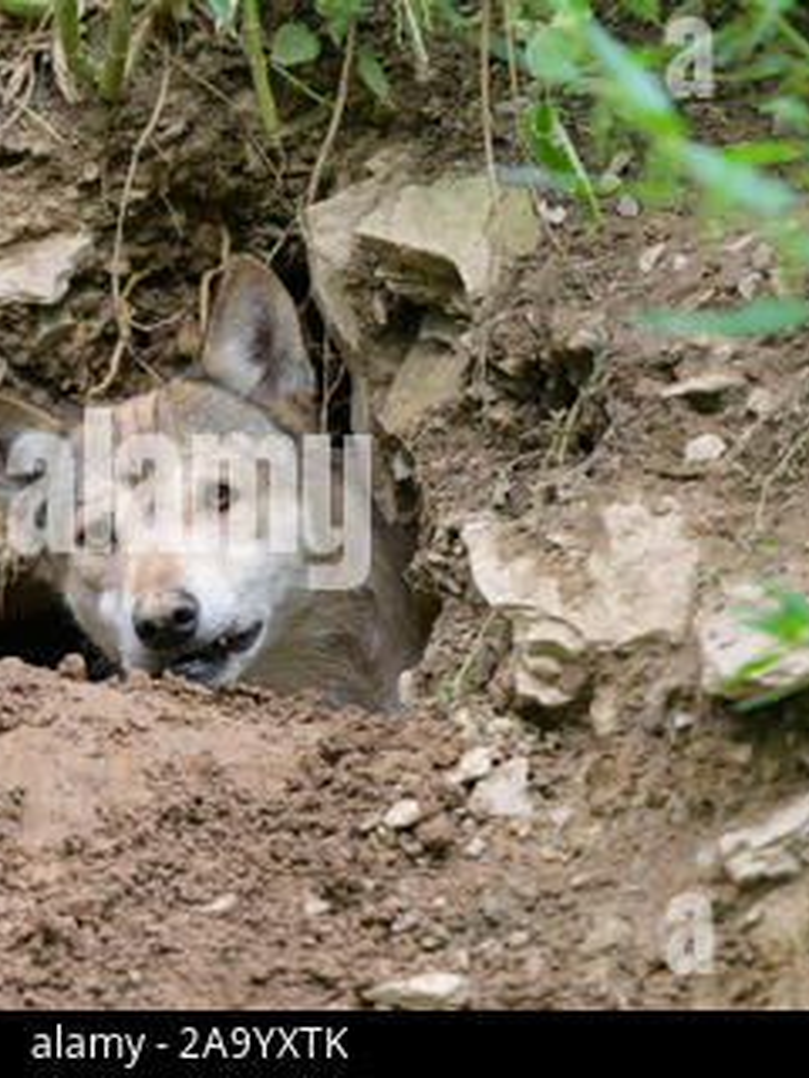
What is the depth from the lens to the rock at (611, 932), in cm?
280.1
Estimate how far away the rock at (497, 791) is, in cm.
324.4
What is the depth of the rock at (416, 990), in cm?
280.3
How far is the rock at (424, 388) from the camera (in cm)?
469.1
